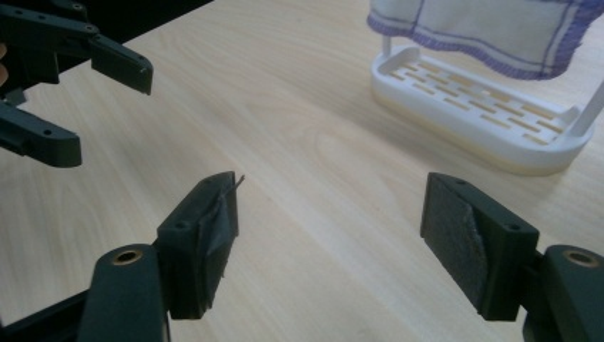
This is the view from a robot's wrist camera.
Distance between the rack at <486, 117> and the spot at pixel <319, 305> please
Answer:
18.3 centimeters
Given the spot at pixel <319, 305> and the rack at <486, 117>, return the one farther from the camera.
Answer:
the rack at <486, 117>
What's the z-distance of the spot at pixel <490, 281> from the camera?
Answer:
7.1 centimeters
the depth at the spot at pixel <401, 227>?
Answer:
20.1 centimeters
